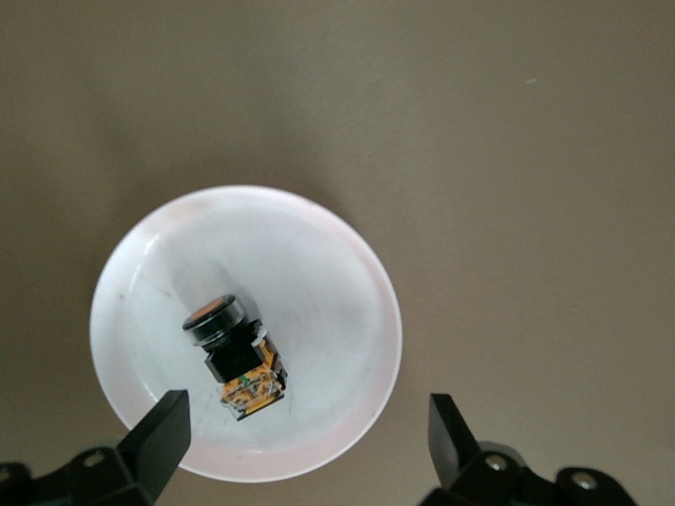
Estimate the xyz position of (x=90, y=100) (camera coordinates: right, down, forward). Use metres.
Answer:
(-0.146, -0.090, 0.236)

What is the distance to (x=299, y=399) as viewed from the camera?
10.31 inches

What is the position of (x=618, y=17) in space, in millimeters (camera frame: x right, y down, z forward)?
(164, -140, 238)

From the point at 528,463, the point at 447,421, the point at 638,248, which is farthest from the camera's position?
the point at 528,463

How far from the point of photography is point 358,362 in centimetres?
25.8

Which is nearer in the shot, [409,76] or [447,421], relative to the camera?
[447,421]

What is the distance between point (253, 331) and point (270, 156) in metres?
0.104

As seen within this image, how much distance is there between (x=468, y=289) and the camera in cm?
26.1

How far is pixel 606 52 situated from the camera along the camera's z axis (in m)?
0.241

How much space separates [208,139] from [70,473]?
0.615 ft

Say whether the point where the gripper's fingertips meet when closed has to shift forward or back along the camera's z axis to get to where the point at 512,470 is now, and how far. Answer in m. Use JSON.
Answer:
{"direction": "back", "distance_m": 0.063}

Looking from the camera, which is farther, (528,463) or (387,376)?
(528,463)

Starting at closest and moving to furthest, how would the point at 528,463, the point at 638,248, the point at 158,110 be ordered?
the point at 158,110, the point at 638,248, the point at 528,463

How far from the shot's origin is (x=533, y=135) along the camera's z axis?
9.72 inches

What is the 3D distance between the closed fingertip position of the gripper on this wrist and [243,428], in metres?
0.125

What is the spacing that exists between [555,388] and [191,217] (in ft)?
0.854

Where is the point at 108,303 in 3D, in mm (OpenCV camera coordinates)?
(-137, 29, 240)

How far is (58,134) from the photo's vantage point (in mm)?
239

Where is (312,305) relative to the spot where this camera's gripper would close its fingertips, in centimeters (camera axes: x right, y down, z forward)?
(-0.6, -2.8, 9.0)

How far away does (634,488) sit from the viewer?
0.942 feet

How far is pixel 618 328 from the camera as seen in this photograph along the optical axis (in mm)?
268

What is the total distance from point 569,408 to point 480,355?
0.246 ft

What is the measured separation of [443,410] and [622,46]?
0.245 m

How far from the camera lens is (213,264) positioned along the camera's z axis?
0.248 m

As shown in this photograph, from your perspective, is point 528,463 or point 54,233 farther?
point 528,463

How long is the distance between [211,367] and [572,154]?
0.250m

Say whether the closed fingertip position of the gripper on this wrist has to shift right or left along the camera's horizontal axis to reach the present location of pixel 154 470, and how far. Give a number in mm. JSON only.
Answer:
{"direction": "left", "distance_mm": 45}
